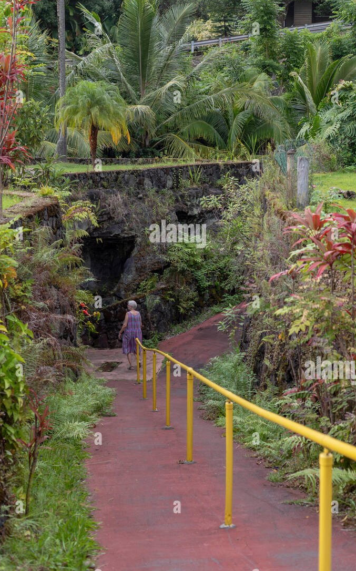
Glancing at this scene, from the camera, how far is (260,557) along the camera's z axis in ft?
10.7

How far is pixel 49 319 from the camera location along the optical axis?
7310 mm

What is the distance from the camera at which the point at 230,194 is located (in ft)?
59.0

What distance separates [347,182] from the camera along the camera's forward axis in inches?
438

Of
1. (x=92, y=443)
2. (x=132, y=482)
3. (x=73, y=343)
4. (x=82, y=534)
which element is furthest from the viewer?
(x=73, y=343)

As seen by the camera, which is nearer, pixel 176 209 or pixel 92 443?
pixel 92 443

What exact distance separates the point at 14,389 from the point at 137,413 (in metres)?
5.10

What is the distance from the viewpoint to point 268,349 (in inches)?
325

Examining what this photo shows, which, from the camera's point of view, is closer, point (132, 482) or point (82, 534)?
point (82, 534)

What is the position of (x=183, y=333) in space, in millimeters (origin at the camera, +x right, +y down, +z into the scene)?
(154, 1401, 17830)

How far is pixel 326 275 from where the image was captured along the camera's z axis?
5365 millimetres

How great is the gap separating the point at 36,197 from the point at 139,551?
26.2 ft

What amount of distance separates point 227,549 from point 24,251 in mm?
4678

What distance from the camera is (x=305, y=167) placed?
804cm

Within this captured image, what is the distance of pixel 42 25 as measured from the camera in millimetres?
30606

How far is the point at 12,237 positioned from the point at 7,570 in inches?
150

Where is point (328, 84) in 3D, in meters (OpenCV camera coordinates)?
(5.01, -6.68, 19.94)

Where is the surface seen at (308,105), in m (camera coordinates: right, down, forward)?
(4.44, -6.11, 20.41)

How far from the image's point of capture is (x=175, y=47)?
21.2m

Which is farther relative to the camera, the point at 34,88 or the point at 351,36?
the point at 351,36

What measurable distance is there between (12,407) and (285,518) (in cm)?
193

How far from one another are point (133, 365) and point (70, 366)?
195 inches

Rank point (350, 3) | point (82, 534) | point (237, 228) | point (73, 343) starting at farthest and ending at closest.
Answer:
point (350, 3)
point (237, 228)
point (73, 343)
point (82, 534)
